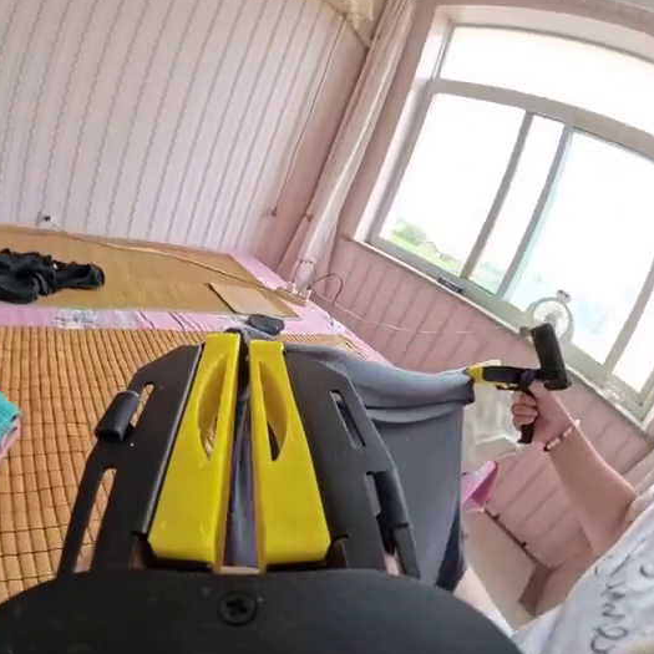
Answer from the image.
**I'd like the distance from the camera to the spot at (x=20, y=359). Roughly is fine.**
I'd say 61 centimeters.

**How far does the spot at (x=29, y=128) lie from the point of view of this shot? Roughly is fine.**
108 centimeters.

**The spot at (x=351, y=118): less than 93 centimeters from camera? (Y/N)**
N

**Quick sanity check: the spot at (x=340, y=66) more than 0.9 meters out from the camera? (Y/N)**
Y

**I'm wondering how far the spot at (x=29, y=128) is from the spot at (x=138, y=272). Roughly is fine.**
Looks like 94 centimeters.

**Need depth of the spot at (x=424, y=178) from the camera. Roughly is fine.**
It's roughly 231 centimeters from the lens.

